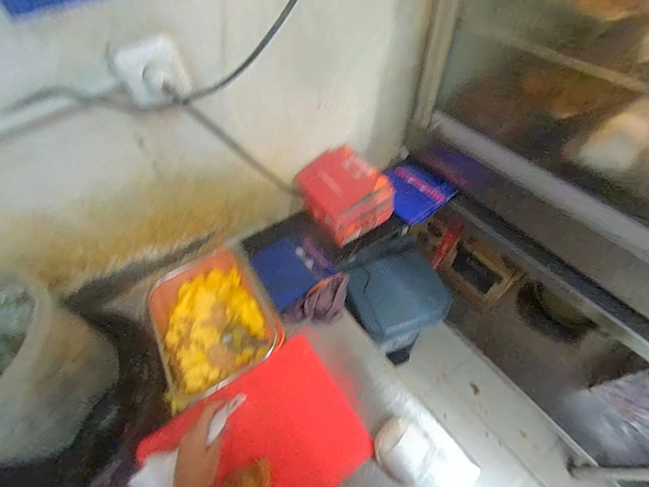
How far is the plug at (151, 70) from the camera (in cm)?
43.3
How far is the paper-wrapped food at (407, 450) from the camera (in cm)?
51.4
